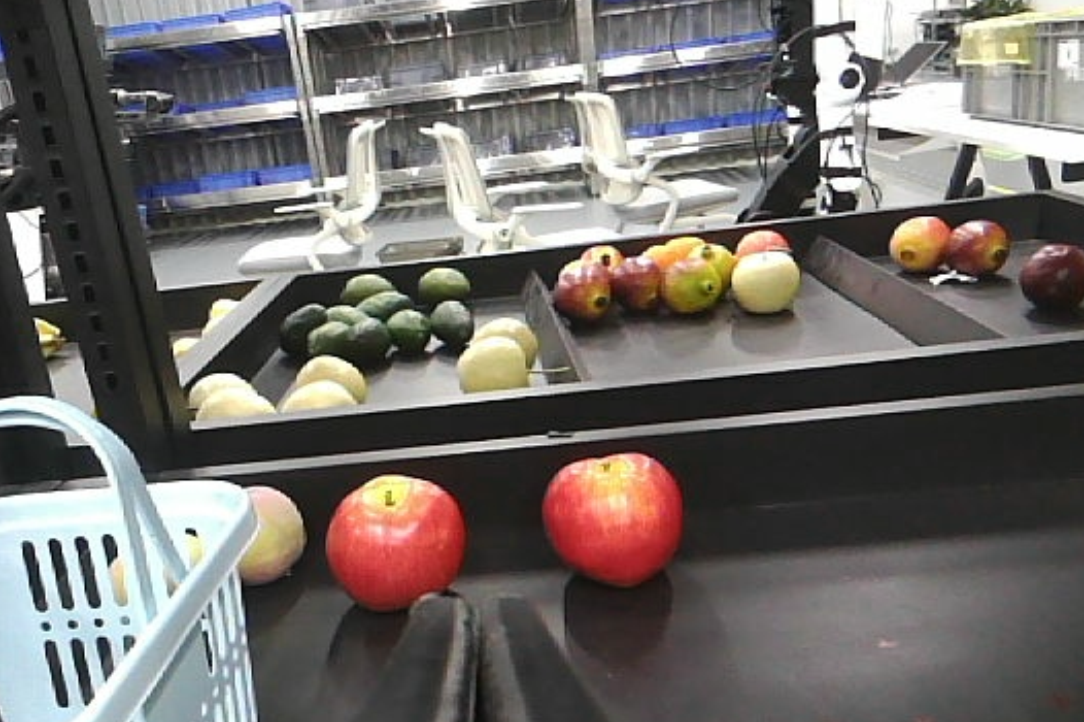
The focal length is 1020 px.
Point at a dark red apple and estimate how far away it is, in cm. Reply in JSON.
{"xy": [396, 541], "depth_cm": 68.6}
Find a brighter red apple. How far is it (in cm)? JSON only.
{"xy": [611, 510], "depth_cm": 68.2}
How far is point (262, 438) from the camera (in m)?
0.927
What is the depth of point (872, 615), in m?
0.645
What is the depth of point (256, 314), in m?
1.380
